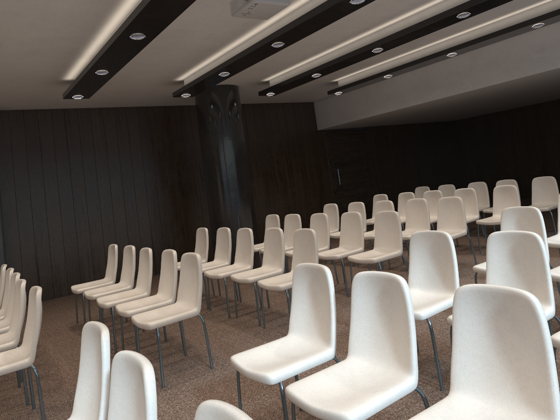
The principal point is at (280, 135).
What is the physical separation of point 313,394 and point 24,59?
4.92m

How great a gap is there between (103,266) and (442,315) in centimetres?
607

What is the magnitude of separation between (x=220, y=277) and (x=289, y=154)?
19.0 ft

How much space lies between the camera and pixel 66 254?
804 cm

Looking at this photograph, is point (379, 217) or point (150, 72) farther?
point (150, 72)

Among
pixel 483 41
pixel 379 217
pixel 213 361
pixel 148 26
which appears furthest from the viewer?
pixel 483 41

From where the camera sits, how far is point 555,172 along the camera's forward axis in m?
12.3

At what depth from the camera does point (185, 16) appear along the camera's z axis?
479 cm

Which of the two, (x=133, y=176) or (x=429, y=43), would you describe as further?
(x=133, y=176)

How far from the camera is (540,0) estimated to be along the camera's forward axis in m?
5.90

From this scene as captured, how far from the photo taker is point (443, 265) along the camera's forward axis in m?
3.42

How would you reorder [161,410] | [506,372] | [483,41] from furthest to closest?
[483,41]
[161,410]
[506,372]

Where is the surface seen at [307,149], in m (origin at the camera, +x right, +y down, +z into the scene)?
(0.65, 0.31, 11.24)

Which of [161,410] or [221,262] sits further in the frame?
[221,262]

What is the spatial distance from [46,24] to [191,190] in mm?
5406

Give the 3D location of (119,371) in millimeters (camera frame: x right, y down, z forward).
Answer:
(-570, 835, 1702)

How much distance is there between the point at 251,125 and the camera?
1047cm

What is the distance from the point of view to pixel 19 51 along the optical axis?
16.8ft

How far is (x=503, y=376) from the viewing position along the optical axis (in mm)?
1812

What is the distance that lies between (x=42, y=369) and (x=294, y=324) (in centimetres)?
288

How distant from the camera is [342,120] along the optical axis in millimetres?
10771

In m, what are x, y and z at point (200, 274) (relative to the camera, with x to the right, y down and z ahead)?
(-0.66, 1.14, 3.95)

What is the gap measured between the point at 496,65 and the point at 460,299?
6.62m
